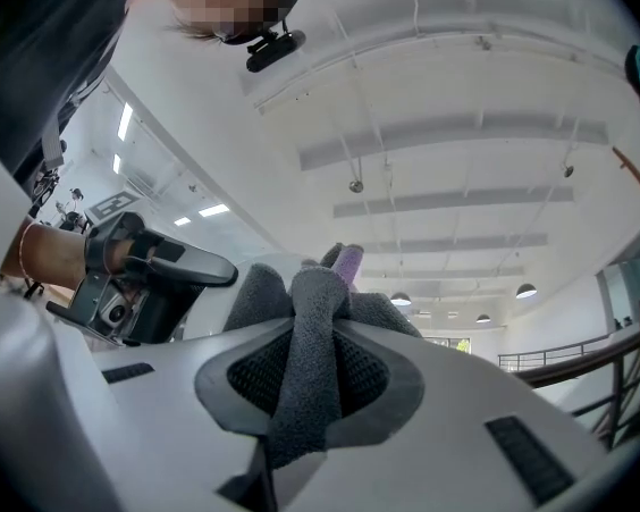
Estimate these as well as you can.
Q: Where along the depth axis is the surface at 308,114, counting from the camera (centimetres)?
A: 190.6cm
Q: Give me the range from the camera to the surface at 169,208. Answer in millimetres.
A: 4689mm
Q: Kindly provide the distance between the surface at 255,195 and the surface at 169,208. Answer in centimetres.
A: 525.2cm
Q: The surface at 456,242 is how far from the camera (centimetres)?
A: 370.3cm
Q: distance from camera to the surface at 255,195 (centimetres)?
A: 205.1cm
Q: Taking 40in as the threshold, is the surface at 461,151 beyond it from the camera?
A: yes
